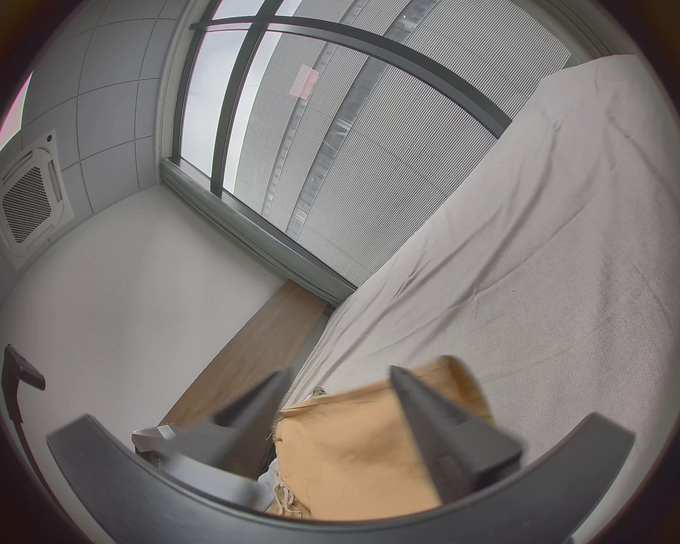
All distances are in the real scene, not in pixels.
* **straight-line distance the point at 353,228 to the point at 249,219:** 90 cm
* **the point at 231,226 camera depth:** 139 cm
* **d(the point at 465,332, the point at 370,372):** 25 cm
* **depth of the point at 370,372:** 40 cm
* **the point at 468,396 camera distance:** 16 cm
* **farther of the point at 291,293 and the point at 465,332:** The point at 291,293
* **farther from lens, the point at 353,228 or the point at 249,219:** The point at 249,219
